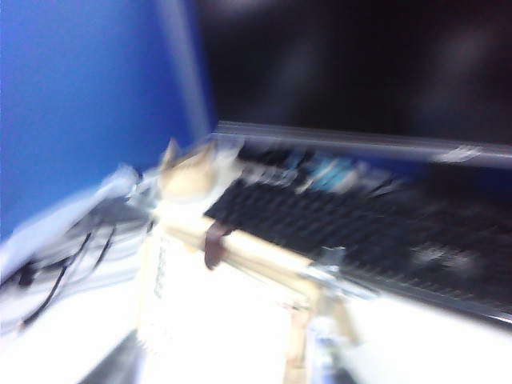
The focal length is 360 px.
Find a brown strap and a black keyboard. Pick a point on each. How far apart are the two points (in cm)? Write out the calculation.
Brown strap: pixel (214, 248), depth ≈ 29.3 cm
Black keyboard: pixel (433, 251), depth ≈ 39.6 cm
Offset across the image ≈ 22.6 cm
Depth offset = 39.6 - 29.3 = 10.3 cm
Straight-line distance = √(offset across the image² + depth offset²) = √(22.6² + 10.3²) = 24.8 cm
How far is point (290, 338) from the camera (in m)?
0.260
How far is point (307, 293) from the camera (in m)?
0.255
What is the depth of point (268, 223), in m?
0.480
